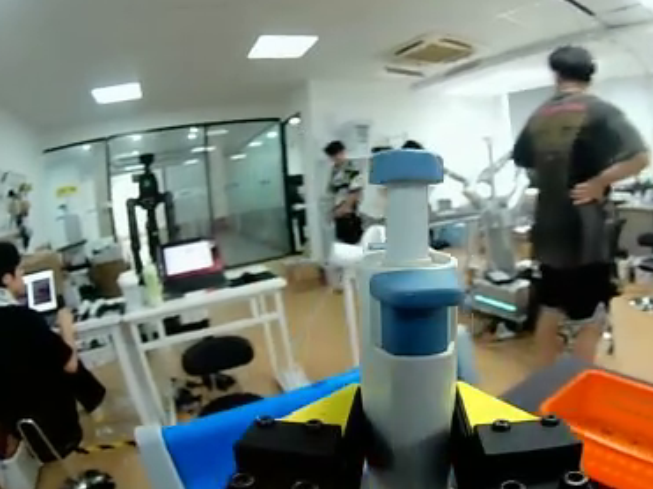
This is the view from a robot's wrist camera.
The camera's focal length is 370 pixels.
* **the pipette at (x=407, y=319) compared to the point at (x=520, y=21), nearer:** pipette at (x=407, y=319)
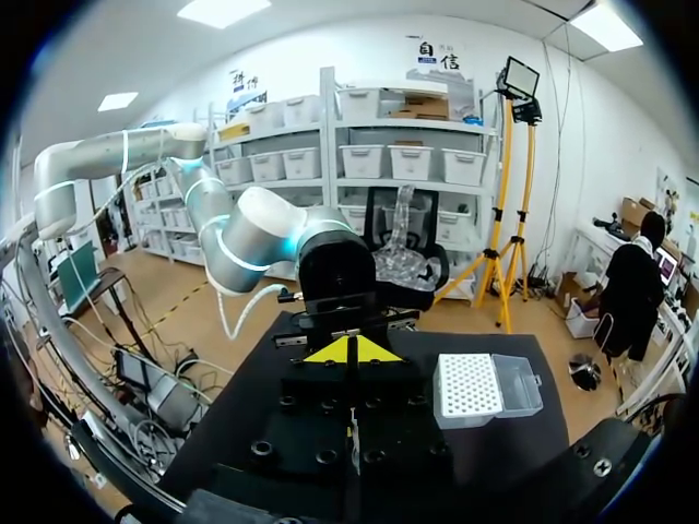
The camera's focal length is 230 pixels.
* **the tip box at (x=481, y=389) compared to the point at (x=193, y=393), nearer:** tip box at (x=481, y=389)
